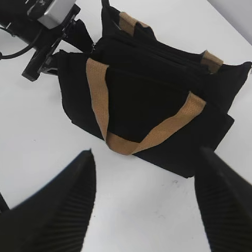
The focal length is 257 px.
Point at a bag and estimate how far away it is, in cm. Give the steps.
Position in the image: (153, 105)
Edge pixels: (57, 52), (230, 127)
Apparent span = sqrt((230 - 57)**2 + (127 - 52)**2) = 189 px
Physical span ~ 22.6 cm
Distance from the camera = focal length * physical span / apparent span = 257 * 22.6 / 189 = 30.7 cm
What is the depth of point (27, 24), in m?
0.348
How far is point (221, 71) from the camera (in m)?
0.323
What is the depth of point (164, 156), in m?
0.406
